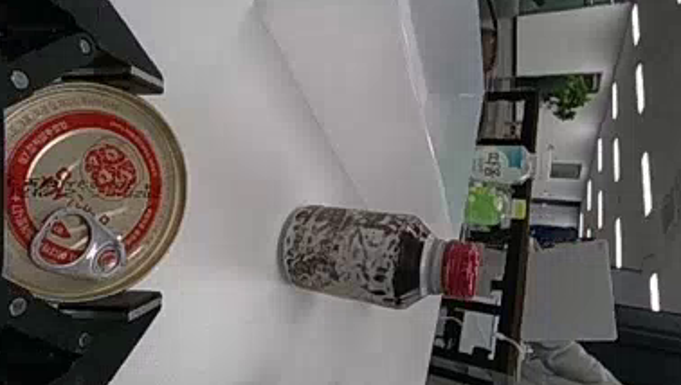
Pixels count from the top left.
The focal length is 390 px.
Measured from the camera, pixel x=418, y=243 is 251 mm away.
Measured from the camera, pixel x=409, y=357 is 630 mm away.
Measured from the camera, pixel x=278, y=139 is 275 mm away.
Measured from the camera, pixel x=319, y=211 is 287 mm away.
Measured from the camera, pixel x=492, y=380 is 1183 mm away.
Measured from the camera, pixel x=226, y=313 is 237 mm away.
